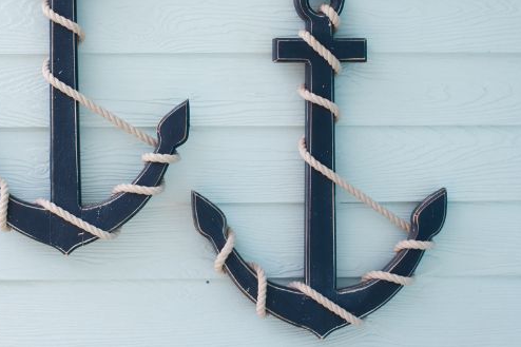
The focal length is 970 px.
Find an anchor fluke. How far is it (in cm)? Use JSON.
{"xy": [209, 220], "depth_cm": 144.7}
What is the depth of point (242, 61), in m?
1.50
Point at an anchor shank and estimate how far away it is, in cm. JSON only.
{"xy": [320, 147], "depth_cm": 145.9}
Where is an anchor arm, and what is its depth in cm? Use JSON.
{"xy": [147, 176], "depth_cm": 142.5}
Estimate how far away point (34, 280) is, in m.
1.49
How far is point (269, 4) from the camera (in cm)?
149.7
